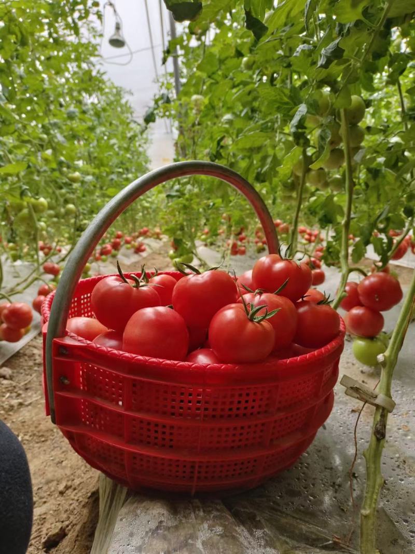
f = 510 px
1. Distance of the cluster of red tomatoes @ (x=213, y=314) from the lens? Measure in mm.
639 millimetres
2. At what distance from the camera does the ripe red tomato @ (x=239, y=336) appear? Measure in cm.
54.7 centimetres
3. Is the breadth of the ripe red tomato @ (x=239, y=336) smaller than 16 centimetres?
Yes
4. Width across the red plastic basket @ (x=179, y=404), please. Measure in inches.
14.3 inches
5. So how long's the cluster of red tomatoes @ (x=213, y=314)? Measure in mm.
339 millimetres
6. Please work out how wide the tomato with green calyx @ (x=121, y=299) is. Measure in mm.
86 millimetres
